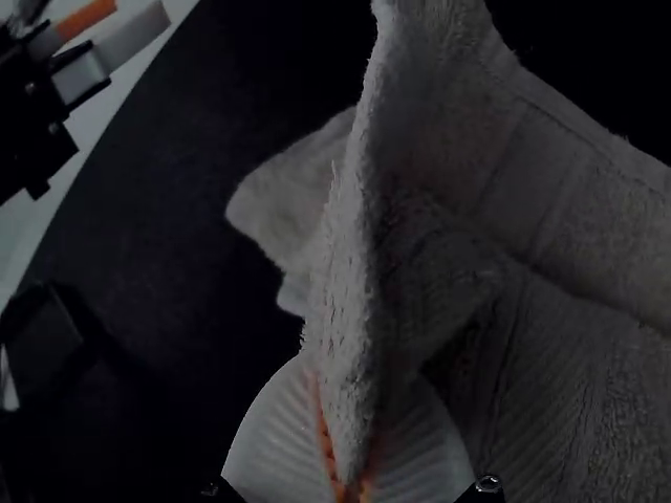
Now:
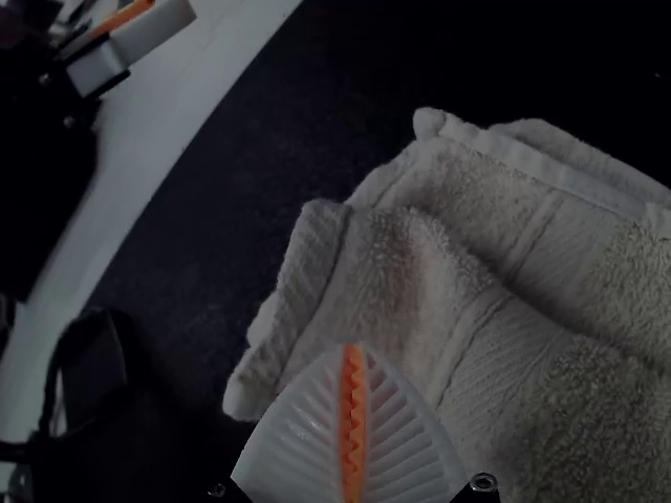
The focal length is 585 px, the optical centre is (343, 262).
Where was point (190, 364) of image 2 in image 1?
[134, 322]
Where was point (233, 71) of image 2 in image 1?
[148, 53]
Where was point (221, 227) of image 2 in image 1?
[151, 197]
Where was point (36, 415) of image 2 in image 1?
out of view
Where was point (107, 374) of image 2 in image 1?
[52, 343]
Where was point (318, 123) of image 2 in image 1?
[235, 99]
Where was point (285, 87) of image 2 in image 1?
[201, 67]
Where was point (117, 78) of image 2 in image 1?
moved
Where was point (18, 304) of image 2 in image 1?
out of view
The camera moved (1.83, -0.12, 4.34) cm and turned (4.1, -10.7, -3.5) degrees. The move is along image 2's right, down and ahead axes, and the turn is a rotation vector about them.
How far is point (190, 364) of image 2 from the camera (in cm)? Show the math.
In image 1: (134, 322)
Lens distortion: too large to triangulate
Depth ≈ 32.2 cm
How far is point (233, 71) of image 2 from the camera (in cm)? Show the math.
In image 1: (148, 53)
Lens distortion: too large to triangulate
Depth ≈ 47.7 cm
